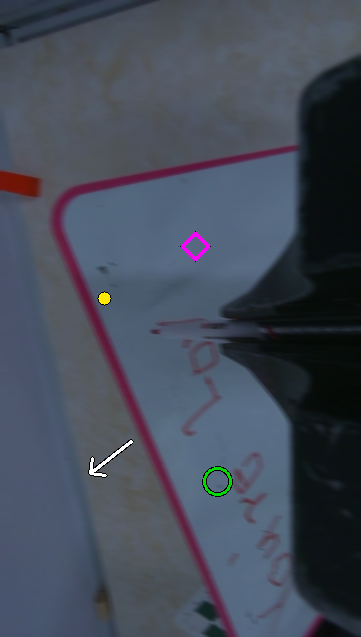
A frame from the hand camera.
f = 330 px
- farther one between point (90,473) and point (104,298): Point (90,473)
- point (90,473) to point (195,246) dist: 470 mm
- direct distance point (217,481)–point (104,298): 163 mm
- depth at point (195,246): 244 mm
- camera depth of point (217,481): 247 mm
